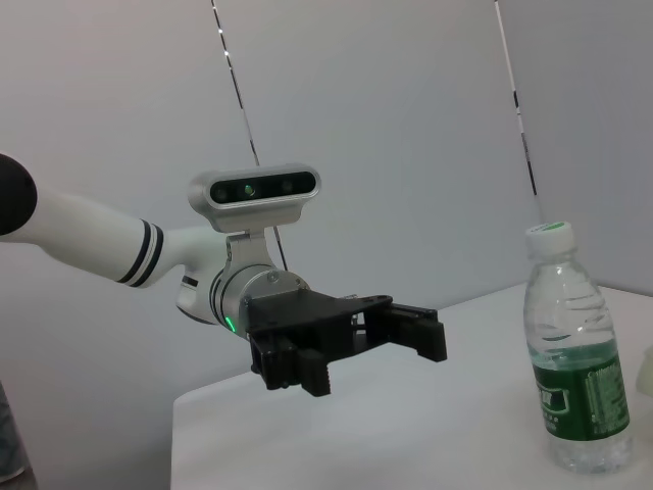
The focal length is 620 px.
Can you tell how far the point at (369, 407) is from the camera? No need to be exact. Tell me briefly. The camera is separated from the point at (369, 407) by 26 inches.
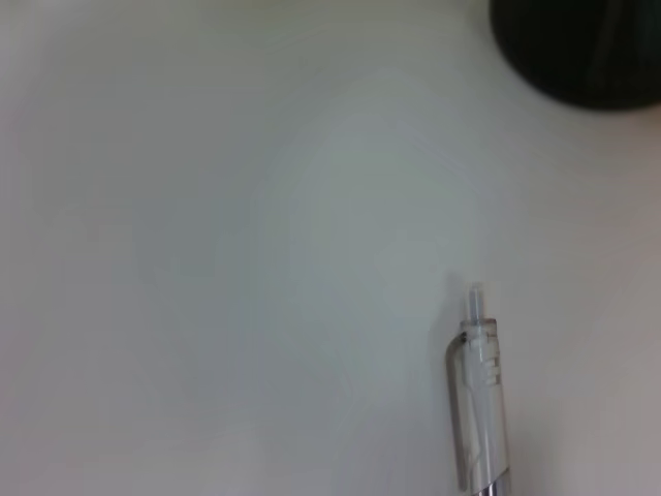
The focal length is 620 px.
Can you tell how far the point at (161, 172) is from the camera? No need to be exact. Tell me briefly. The camera is separated from the point at (161, 172) by 9 inches.
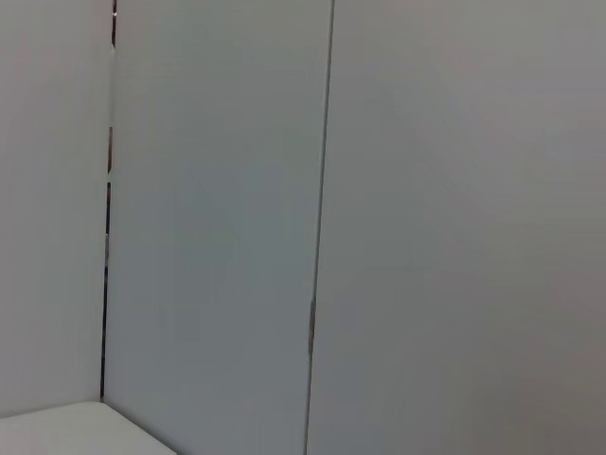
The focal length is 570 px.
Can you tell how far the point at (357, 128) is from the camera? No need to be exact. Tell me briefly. The camera is separated from the point at (357, 128) by 18 inches.
